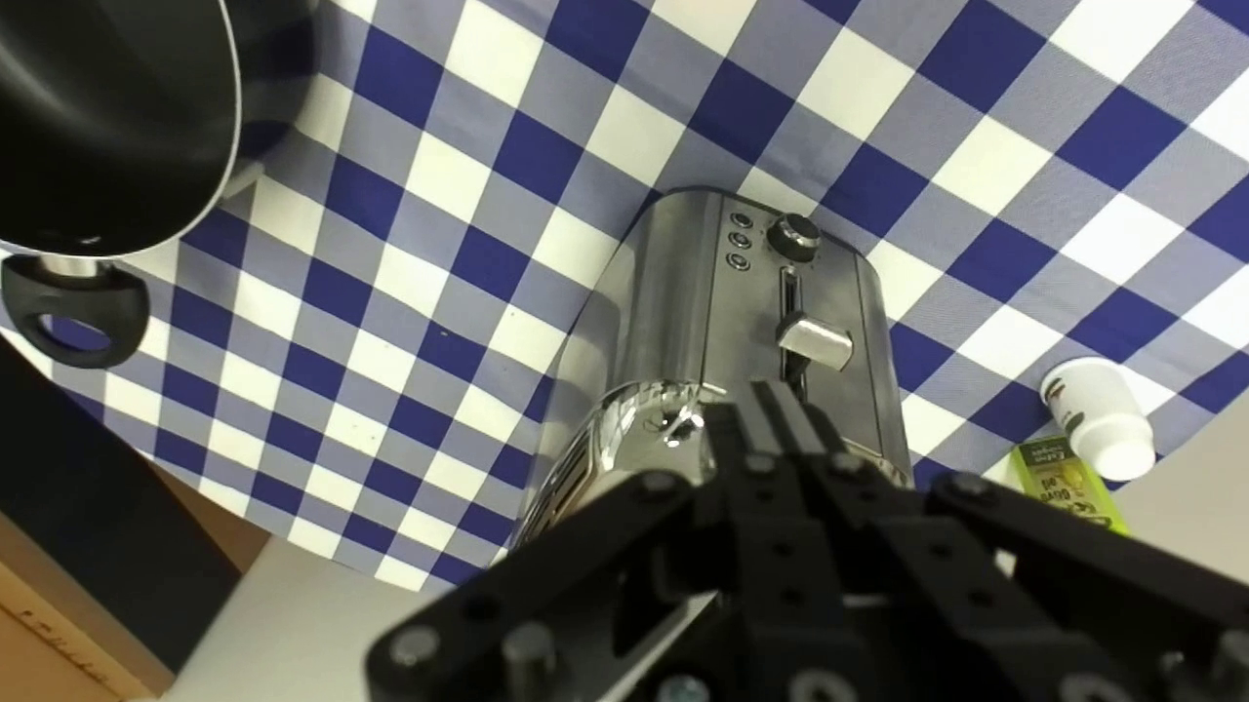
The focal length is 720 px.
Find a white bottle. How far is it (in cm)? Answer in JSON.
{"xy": [1097, 414], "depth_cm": 41.1}
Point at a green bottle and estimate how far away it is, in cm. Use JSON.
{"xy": [1065, 479], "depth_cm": 45.2}
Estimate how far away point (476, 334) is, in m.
0.498
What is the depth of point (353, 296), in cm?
49.4
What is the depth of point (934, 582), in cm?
9.2
